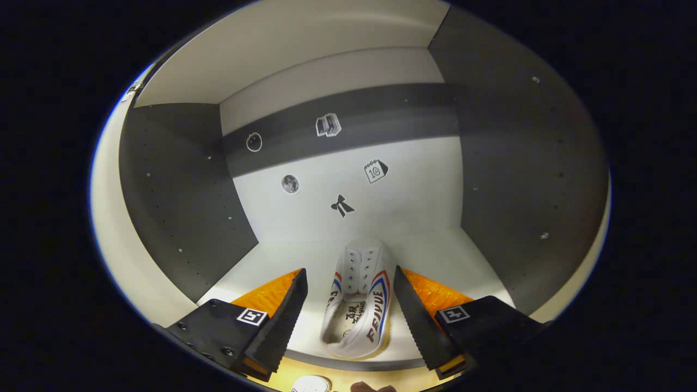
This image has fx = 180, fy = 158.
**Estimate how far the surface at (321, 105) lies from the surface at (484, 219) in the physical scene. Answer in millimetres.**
Roughly 353 millimetres in a straight line.

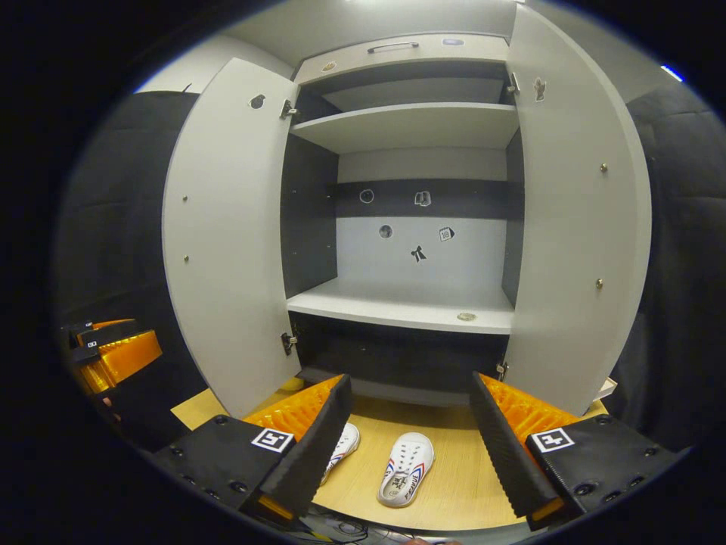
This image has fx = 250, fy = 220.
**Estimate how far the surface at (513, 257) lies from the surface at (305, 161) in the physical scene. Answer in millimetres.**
Roughly 577 millimetres in a straight line.

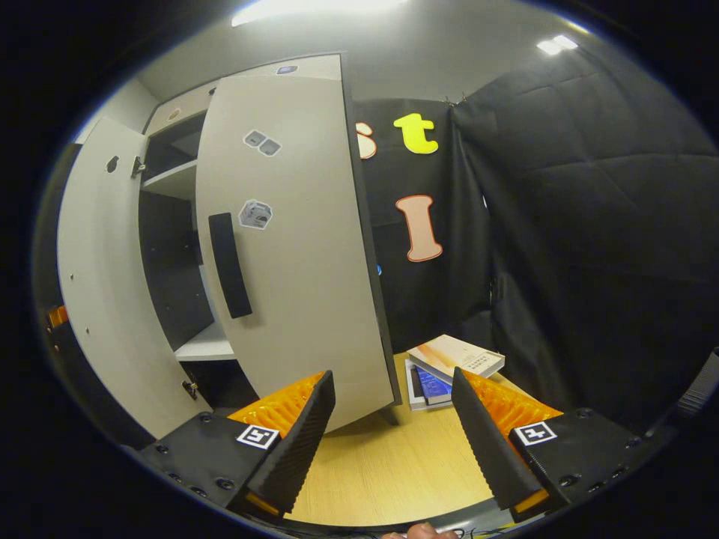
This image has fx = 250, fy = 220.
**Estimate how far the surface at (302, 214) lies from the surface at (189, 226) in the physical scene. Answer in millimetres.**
Roughly 527 millimetres in a straight line.

